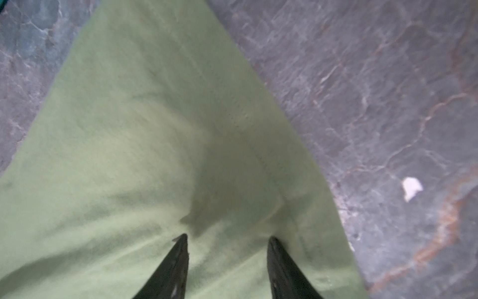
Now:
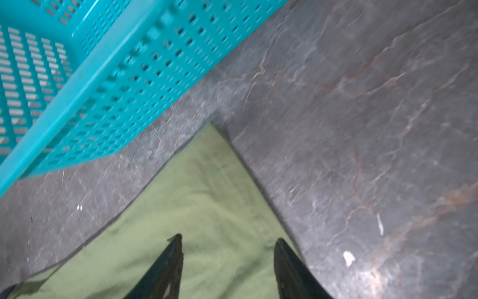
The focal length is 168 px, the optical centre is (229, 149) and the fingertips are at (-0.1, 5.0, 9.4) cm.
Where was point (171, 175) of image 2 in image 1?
[83, 68]
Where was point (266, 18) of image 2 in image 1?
out of view
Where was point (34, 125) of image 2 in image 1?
out of view
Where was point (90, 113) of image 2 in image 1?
out of view
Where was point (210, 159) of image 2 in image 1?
[159, 25]
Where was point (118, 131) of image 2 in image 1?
out of view
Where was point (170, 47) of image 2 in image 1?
out of view
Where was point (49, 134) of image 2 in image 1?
out of view
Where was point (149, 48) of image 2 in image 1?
out of view
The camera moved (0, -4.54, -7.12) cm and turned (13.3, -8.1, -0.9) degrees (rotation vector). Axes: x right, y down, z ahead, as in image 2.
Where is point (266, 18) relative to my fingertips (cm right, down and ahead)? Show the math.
Same point in image 1: out of view, so can't triangulate
Depth ≈ 14.8 cm
Right of the camera ≈ 3.2 cm
Down from the camera ≈ -10.9 cm
Offset = (right, down, depth) - fingertips = (3.2, -10.9, 14.8) - (-0.1, 5.0, 9.4) = (3.3, -15.9, 5.4) cm
Between the fingers? no
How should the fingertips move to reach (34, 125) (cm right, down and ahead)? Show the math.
Same point in image 1: out of view, so can't triangulate
Depth ≈ 9.7 cm
Right of the camera = (x - centre x) × depth / focal length = (34 - 229) × 9.7 / 168 = -11.3 cm
Down from the camera = (y - centre y) × depth / focal length = (125 - 149) × 9.7 / 168 = -1.4 cm
Offset = (right, down, depth) - fingertips = (-11.3, -1.4, 9.7) - (-0.1, 5.0, 9.4) = (-11.2, -6.4, 0.3) cm
Between the fingers? no
